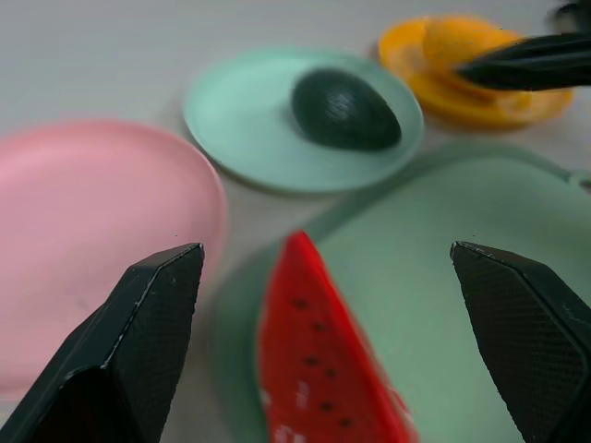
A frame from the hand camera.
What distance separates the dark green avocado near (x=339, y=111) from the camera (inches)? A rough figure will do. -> Around 11 in.
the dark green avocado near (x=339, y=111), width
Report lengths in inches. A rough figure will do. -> Somewhere near 3 in.
